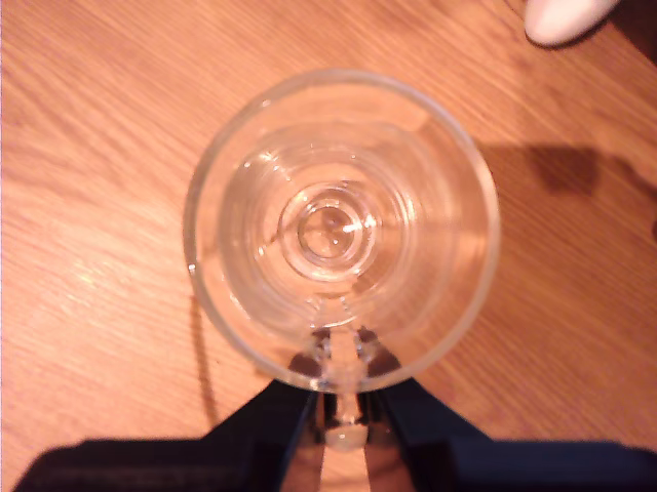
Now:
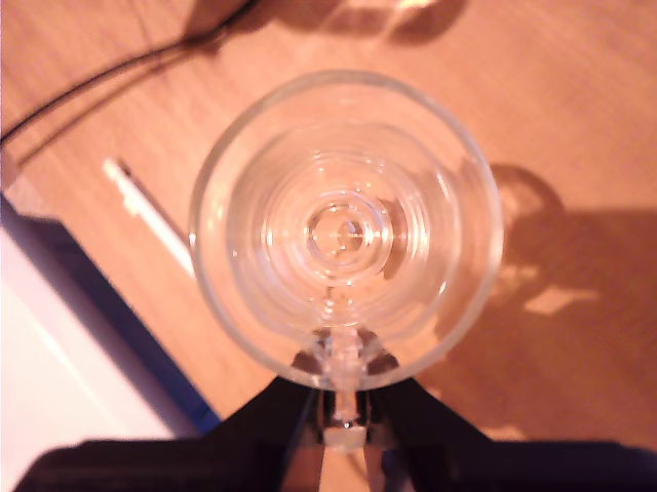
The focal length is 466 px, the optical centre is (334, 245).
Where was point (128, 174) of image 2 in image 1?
out of view
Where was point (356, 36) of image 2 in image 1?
out of view
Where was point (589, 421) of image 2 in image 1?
out of view
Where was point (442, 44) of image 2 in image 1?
out of view
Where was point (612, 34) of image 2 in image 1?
[1, 164]
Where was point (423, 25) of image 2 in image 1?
out of view
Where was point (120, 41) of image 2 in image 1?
out of view
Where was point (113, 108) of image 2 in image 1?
out of view
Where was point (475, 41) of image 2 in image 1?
out of view
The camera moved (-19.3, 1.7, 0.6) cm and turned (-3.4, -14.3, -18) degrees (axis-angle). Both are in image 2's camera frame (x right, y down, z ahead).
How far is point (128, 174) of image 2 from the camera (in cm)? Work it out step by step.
Match in image 1: out of view, so can't triangulate
Depth by eye: about 25.1 cm
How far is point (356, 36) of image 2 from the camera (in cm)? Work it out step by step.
Match in image 1: out of view, so can't triangulate
Depth by eye: about 22.8 cm
